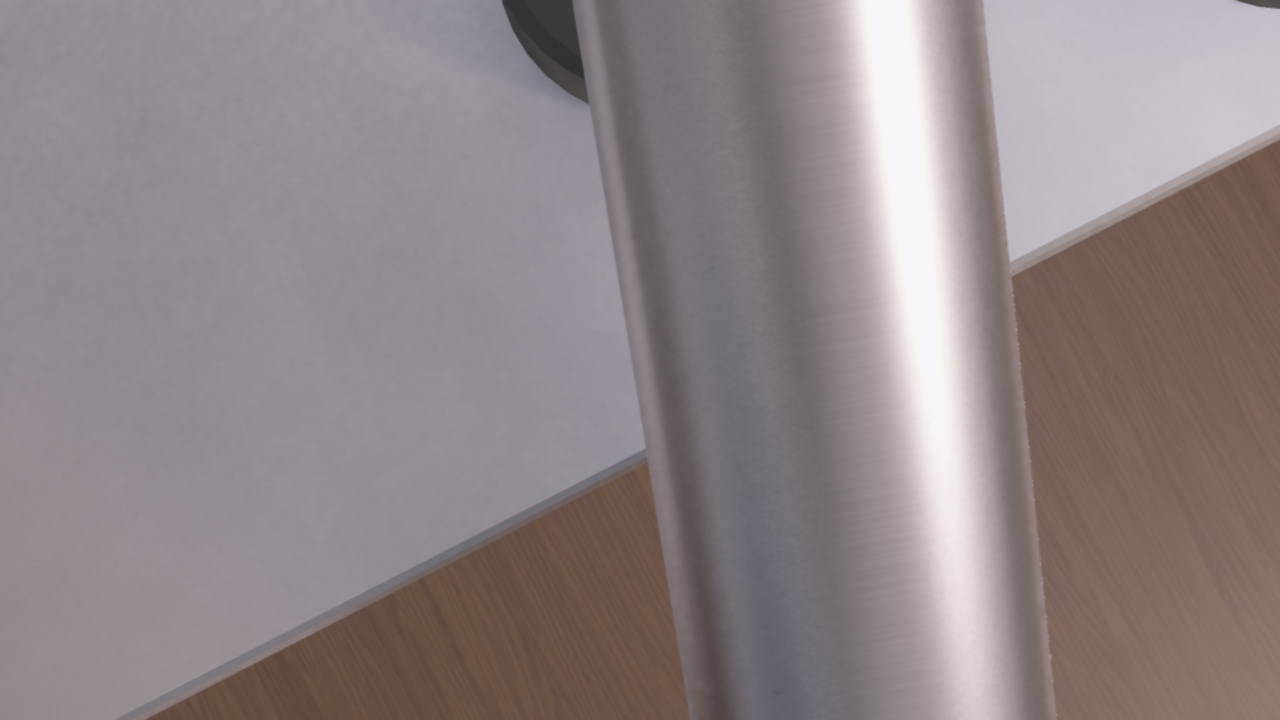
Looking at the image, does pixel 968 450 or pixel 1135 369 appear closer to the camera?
pixel 968 450

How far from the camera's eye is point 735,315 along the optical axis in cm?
26.8

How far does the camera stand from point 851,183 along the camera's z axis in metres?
0.260

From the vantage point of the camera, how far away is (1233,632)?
148.6cm

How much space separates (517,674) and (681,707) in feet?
0.371

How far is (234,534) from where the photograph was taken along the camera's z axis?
57.9 centimetres

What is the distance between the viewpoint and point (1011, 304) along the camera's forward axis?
28.1 centimetres

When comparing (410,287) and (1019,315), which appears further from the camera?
(1019,315)

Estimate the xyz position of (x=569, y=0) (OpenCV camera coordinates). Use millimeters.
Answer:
(-18, -92, 559)

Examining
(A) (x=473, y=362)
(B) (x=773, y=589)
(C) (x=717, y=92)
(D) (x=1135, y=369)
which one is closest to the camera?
(C) (x=717, y=92)

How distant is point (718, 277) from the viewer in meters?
0.266

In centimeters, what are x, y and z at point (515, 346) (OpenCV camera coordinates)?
(-3.3, -0.4, 58.4)

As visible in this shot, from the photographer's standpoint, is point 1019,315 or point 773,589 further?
point 1019,315

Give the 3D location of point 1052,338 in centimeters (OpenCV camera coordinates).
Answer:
(28.4, -1.5, 150.9)

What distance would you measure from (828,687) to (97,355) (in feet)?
1.145

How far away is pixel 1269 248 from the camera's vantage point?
1.515 meters

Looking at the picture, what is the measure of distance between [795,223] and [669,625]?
124.2cm

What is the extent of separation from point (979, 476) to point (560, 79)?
0.320 m

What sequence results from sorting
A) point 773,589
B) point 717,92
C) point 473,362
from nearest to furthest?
1. point 717,92
2. point 773,589
3. point 473,362

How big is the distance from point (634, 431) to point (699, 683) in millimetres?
285

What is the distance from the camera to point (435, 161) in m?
0.590

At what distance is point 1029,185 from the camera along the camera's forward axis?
0.589 meters
